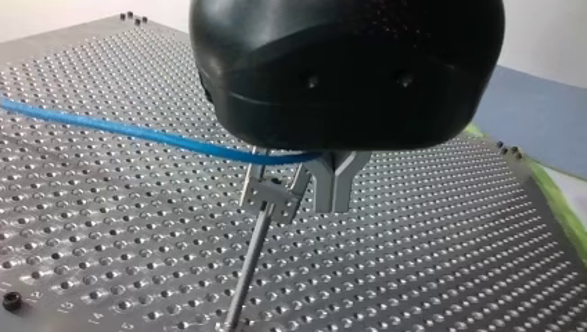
If I'm looking through this camera, how far away is the small clip seen at (269,198)?
A. 0.426 m
B. 0.820 m
C. 0.221 m
D. 1.580 m
C

Say which is more distant from the camera: point (182,79) or point (312,212).
A. point (182,79)
B. point (312,212)
A

distance point (182,79) and the small clip seen at (269,198)
A. 0.321 m
B. 0.219 m
C. 0.471 m
C

Length of the straight line joining point (464,162) and point (550,89)?
A. 0.708 m
B. 0.468 m
A

Estimate the distance between the camera and point (54,40).
A. 0.617 m
B. 2.458 m
C. 4.906 m
D. 1.232 m
A

Length of the straight line joining point (197,277) and point (312,212)?
A. 0.249 m
B. 0.059 m
C. 0.154 m
D. 0.096 m
C

Please report the distance between the lens and point (464,162).
A. 0.698 m
B. 1.473 m
C. 3.106 m
D. 0.331 m
A

